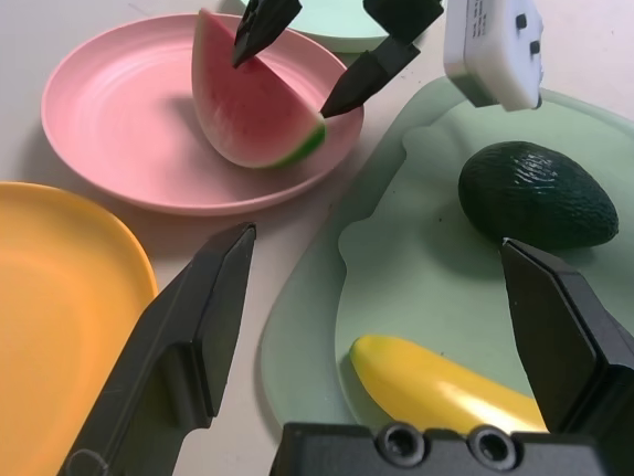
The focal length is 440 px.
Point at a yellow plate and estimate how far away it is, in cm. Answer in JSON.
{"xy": [71, 274], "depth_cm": 23.2}
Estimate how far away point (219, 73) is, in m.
0.256
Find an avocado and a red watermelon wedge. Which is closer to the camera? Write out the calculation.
Avocado: pixel (522, 191), depth ≈ 22.6 cm
Red watermelon wedge: pixel (255, 119), depth ≈ 24.9 cm
Depths: 22.6 < 24.9
Closer: avocado
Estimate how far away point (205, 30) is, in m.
0.256
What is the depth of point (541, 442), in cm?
6.0
